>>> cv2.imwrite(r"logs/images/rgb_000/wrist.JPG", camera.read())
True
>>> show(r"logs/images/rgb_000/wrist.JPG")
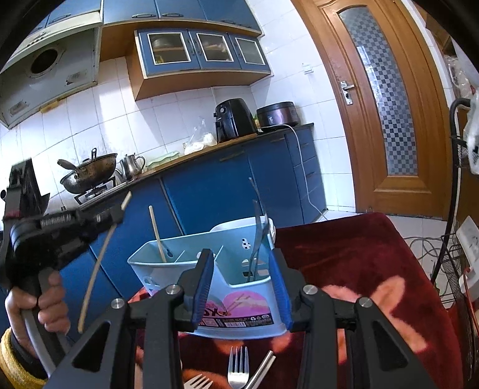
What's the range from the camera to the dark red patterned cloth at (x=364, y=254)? 27.2 cm
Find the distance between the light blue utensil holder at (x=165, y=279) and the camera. 19.3 cm
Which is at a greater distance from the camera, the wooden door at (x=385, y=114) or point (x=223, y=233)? the wooden door at (x=385, y=114)
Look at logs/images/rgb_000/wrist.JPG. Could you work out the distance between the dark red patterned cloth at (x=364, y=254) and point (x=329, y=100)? 133.0 cm
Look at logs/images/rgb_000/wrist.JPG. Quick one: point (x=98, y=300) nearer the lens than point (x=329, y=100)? yes
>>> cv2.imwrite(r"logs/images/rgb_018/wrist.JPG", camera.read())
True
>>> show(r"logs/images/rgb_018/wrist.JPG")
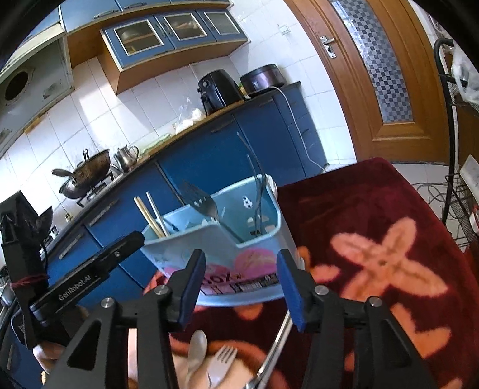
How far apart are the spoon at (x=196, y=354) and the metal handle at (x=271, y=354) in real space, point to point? 9.7 cm
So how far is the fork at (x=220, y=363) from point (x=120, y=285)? 66.5 cm
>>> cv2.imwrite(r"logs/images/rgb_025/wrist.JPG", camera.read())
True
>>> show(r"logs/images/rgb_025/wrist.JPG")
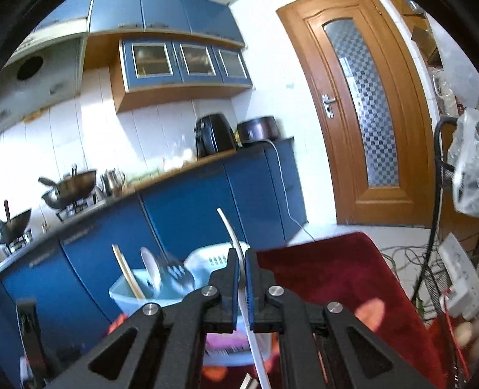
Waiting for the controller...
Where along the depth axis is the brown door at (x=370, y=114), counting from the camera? 98.9 cm
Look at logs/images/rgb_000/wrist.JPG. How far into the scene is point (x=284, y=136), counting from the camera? 119.4 cm
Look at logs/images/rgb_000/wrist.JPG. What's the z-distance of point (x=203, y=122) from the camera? 119.9 cm
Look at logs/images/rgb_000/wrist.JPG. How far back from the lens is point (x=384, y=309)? 15.9 cm
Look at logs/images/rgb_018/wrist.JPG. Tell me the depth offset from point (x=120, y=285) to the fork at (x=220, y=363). -44.7 cm
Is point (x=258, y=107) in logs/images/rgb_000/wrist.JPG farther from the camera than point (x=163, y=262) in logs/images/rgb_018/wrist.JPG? yes
